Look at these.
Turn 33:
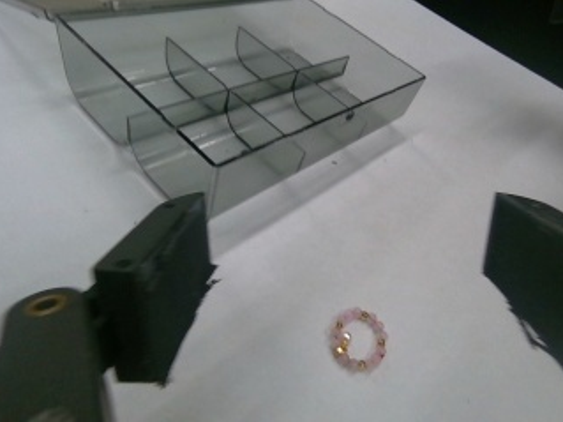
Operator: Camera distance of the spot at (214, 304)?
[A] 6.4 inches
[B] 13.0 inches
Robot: [A]
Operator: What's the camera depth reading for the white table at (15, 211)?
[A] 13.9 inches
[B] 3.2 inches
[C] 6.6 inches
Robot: [C]
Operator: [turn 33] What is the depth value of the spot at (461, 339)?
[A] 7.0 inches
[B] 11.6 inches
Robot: [A]
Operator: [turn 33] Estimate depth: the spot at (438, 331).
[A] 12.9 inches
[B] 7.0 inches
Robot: [B]
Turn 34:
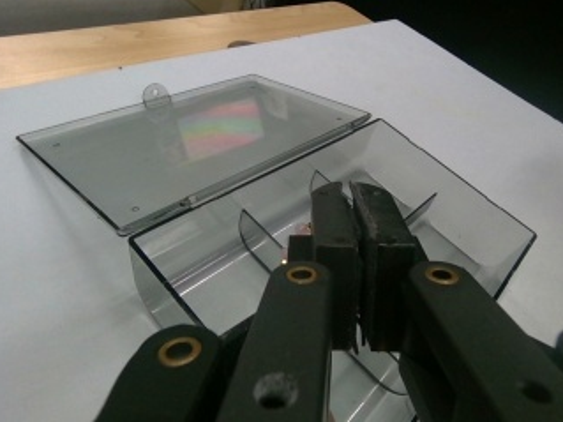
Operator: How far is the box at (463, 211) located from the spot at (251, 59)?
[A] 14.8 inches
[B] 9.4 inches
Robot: [B]
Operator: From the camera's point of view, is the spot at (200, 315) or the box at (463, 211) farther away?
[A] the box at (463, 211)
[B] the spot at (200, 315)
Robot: [A]
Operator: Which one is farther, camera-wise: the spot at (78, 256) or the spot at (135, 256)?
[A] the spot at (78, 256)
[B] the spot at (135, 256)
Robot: [A]
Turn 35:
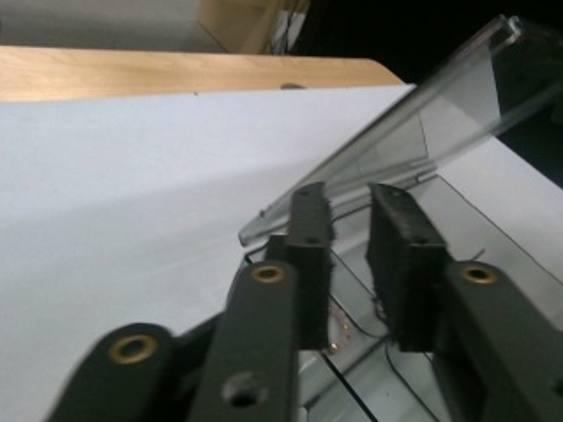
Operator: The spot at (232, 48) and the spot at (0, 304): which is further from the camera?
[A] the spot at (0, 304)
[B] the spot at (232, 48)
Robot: [B]
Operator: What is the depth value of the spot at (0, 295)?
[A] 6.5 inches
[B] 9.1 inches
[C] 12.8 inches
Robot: [A]
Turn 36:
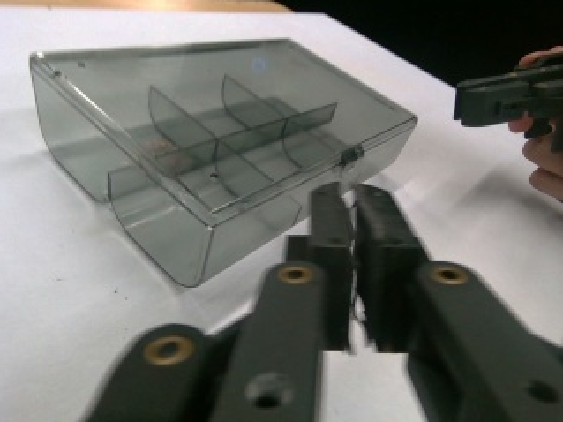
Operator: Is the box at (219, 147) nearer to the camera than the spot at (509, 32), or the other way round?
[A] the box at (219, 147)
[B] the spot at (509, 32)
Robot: [A]
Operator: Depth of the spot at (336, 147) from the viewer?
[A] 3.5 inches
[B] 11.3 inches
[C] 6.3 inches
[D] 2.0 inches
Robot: [B]
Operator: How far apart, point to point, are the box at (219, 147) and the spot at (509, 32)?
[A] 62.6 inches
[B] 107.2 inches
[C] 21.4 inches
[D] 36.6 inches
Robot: [D]
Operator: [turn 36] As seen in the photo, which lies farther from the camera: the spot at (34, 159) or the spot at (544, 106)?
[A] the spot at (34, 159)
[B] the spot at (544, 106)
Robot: [B]
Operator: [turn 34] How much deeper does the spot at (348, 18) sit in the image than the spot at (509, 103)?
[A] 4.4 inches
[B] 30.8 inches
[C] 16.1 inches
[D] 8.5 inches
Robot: [A]
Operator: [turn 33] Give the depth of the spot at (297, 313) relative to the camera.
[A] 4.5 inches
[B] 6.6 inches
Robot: [B]
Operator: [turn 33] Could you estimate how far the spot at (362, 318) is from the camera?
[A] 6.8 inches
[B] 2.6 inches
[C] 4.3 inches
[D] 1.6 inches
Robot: [A]
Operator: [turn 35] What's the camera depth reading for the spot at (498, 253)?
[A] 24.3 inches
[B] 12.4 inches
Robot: [B]
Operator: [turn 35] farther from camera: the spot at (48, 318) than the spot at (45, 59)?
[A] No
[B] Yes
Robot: [A]
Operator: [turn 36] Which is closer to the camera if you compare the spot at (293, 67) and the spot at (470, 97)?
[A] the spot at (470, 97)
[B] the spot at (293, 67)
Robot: [A]
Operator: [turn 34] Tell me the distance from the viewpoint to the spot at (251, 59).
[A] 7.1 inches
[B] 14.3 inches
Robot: [B]
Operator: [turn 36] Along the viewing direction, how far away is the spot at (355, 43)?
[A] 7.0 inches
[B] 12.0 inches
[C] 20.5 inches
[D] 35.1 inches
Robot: [C]
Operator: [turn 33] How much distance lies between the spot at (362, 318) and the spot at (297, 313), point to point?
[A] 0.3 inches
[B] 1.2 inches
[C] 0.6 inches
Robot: [B]
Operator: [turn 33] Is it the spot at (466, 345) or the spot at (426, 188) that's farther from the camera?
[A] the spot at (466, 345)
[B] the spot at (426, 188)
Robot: [B]
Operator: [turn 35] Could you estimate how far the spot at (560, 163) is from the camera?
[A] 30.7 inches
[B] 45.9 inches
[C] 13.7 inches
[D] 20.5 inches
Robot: [A]
